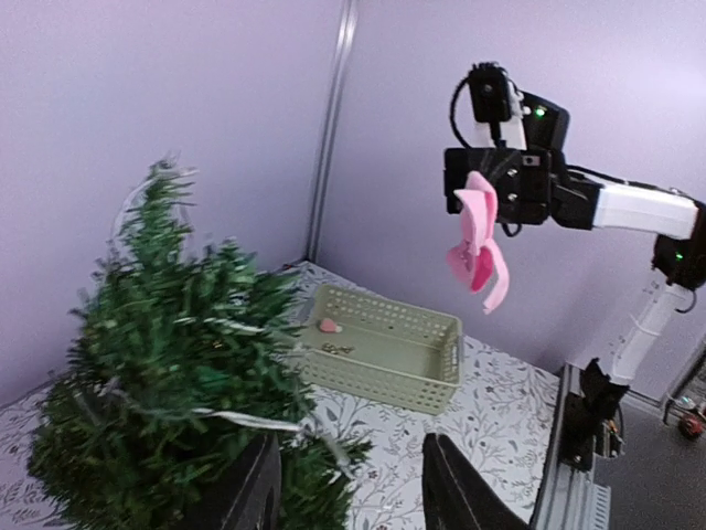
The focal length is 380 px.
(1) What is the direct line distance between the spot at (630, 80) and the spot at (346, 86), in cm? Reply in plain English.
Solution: The distance of the spot at (630, 80) from the spot at (346, 86) is about 64.7cm.
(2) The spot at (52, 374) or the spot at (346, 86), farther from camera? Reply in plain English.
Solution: Seen from the camera, of the spot at (52, 374) and the spot at (346, 86) the further one is the spot at (346, 86).
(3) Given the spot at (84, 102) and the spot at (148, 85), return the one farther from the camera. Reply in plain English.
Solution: Depth comparison of the spot at (84, 102) and the spot at (148, 85): the farther is the spot at (148, 85).
